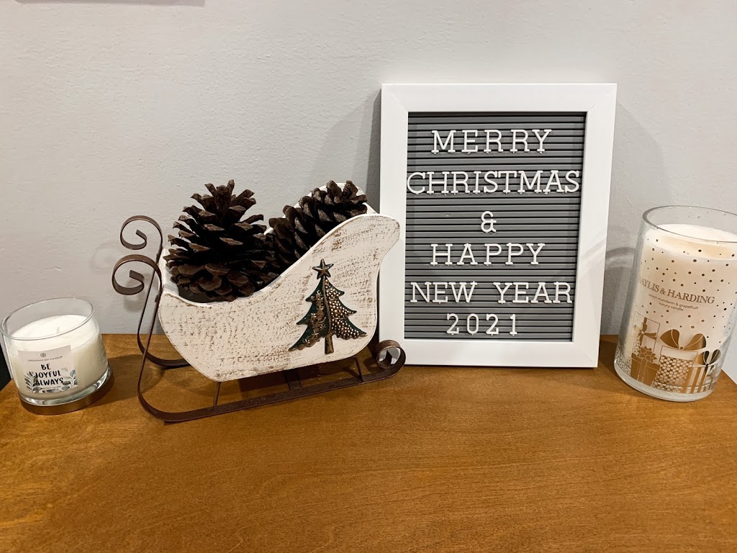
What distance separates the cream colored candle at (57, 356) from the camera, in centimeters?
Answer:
The cream colored candle at (57, 356) sits about 63.7 centimeters away.
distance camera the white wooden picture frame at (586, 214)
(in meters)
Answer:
0.682 meters.
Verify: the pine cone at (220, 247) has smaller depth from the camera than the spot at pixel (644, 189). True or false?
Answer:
true
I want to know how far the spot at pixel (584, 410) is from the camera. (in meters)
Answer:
About 0.650 meters from the camera.
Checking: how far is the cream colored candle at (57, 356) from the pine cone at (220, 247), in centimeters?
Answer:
I get 18.0 centimeters.
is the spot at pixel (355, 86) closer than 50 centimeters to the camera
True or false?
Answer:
false
